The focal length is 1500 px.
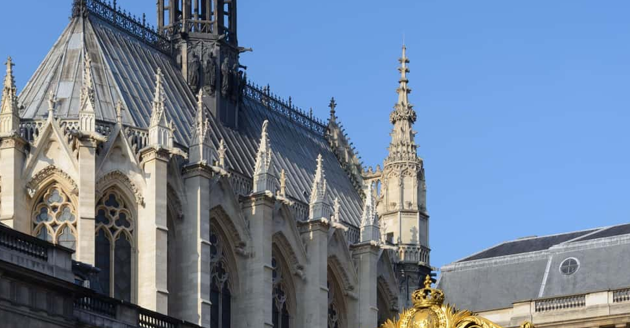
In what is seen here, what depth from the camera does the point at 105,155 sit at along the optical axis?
5887 cm

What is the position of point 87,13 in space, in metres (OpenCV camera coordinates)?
(-10.30, -6.79, 67.91)

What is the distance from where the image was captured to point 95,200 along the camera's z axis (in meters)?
57.5

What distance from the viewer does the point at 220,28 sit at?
236ft

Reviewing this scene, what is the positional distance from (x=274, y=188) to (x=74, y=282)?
2860 centimetres

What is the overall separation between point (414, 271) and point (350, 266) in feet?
19.3

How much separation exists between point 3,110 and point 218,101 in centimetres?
1581

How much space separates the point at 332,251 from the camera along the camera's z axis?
7143 cm

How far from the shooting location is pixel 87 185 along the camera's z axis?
5696 centimetres

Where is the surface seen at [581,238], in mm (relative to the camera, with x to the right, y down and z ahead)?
(10550, 2958, 59467)

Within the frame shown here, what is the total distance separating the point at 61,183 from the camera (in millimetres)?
57848

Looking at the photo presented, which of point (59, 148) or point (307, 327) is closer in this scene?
point (59, 148)

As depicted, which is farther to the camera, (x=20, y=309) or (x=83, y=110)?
(x=83, y=110)

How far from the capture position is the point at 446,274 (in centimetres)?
6155

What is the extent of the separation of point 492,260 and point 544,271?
2.62 metres

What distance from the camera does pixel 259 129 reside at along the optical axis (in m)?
75.3

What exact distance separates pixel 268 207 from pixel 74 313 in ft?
87.0

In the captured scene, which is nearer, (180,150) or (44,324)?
(44,324)

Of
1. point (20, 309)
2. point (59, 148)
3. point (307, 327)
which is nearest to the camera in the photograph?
point (20, 309)

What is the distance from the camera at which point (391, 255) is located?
77.2 m

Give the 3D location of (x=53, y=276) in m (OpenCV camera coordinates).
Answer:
(-6.55, 2.81, 37.50)

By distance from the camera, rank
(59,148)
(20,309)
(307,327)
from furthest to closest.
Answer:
(307,327) → (59,148) → (20,309)

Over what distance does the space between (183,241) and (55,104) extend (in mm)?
7658
